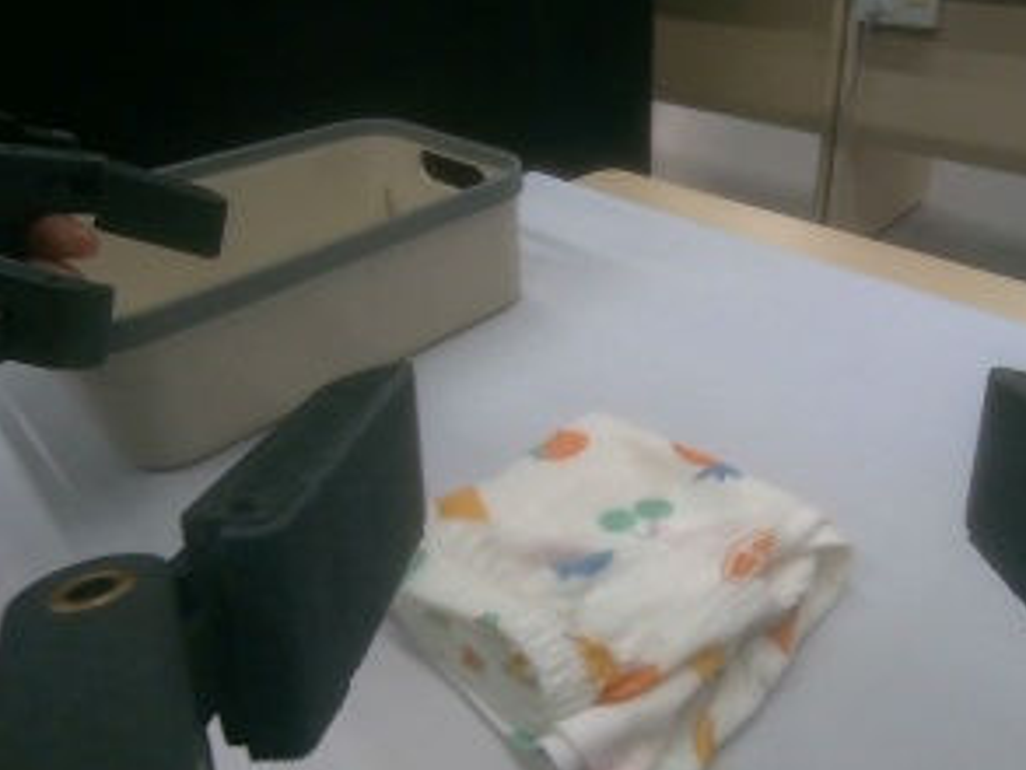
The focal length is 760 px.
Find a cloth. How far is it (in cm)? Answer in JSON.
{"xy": [625, 582], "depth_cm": 26.9}
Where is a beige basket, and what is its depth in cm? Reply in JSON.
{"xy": [365, 264], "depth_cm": 39.4}
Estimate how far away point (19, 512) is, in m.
0.346
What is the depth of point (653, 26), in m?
1.466
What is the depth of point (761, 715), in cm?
25.3
